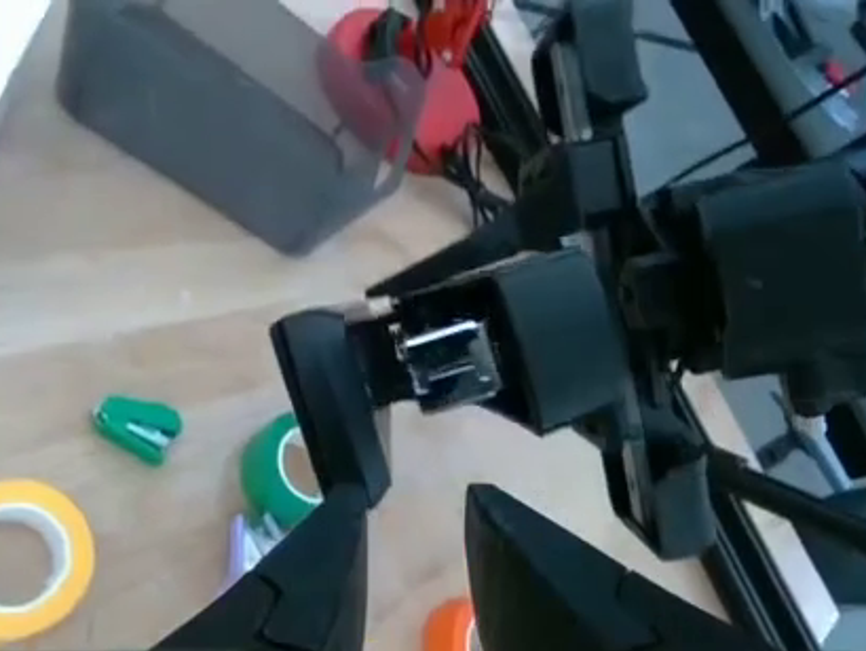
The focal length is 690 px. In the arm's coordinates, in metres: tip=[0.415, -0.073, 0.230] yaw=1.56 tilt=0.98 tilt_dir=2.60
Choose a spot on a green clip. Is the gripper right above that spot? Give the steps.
Green clip: at (140, 423)
Spot straight below the gripper: (48, 628)
Offset right in the picture ≈ 0.027 m
Offset up in the picture ≈ 0.095 m
Picture right, in the arm's axes = (cos(yaw), sin(yaw)) = (cos(1.56), sin(1.56)) = (0.011, 1.000)
Picture up, in the arm's axes = (-sin(yaw), cos(yaw)) = (-1.000, 0.011)
Move = offset right × picture right + offset up × picture up = 0.027 × (0.011, 1.000) + 0.095 × (-1.000, 0.011) = (-0.095, 0.028) m
Goal = tip + move = (0.415, -0.073) + (-0.095, 0.028) = (0.320, -0.045) m
Distance to move = √((-0.095)² + 0.028²) = 0.099 m
Lined up (within 0.02 m)? 0.099 ≥ 0.02, so no
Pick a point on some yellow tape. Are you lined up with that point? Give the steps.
Yellow tape: at (28, 504)
Spot straight below the gripper: (48, 628)
Offset right in the picture ≈ -0.016 m
Offset up in the picture ≈ 0.047 m
Picture right, in the arm's axes = (cos(yaw), sin(yaw)) = (cos(1.56), sin(1.56)) = (0.011, 1.000)
Picture up, in the arm's axes = (-sin(yaw), cos(yaw)) = (-1.000, 0.011)
Move = offset right × picture right + offset up × picture up = -0.016 × (0.011, 1.000) + 0.047 × (-1.000, 0.011) = (-0.047, -0.015) m
Goal = tip + move = (0.415, -0.073) + (-0.047, -0.015) = (0.368, -0.088) m
Distance to move = √((-0.047)² + (-0.015)²) = 0.049 m
Lined up (within 0.02 m)? 0.049 ≥ 0.02, so no
